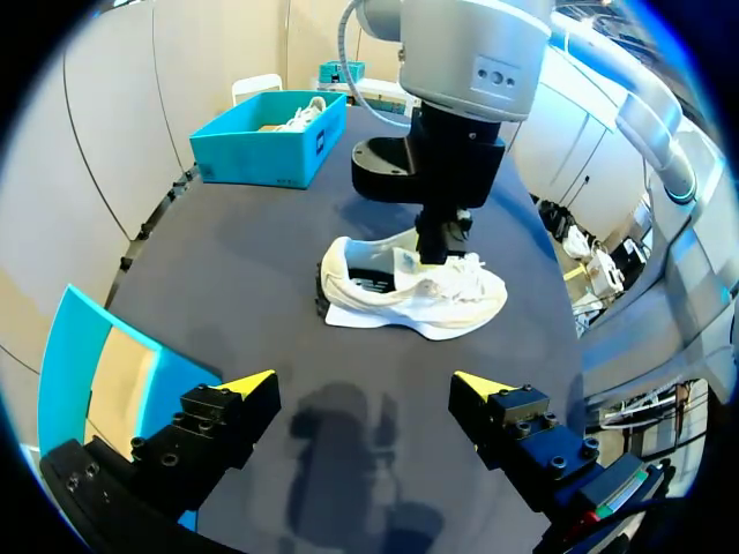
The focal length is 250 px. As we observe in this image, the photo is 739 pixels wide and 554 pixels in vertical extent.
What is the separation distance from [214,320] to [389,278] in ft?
0.897

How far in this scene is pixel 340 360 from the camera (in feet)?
1.033

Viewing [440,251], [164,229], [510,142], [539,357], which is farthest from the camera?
[510,142]

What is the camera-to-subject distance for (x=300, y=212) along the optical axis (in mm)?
455

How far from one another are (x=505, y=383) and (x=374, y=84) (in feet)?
6.574

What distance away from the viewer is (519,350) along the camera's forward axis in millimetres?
347

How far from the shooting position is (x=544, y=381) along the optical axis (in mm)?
318

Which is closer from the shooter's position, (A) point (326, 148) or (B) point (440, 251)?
(B) point (440, 251)

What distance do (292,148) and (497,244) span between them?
469 millimetres

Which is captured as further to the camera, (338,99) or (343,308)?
(338,99)

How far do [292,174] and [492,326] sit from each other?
48.4 cm

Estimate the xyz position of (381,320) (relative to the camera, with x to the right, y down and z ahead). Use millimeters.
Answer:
(20, 51, 330)

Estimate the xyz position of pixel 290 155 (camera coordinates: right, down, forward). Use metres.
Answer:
(-0.152, -0.254, 0.422)

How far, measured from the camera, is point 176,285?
33.6 cm

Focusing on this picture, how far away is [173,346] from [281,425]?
0.686 feet

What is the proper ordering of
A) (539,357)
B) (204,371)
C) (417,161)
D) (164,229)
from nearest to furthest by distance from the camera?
(417,161) < (204,371) < (539,357) < (164,229)

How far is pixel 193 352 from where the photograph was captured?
0.934 ft

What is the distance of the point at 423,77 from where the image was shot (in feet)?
0.329

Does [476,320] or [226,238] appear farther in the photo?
[226,238]

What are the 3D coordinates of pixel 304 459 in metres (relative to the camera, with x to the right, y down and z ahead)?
(-0.077, 0.219, 0.237)

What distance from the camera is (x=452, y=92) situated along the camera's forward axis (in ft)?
0.322

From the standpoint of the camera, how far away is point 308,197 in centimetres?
48.2

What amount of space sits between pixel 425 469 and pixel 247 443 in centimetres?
27.8
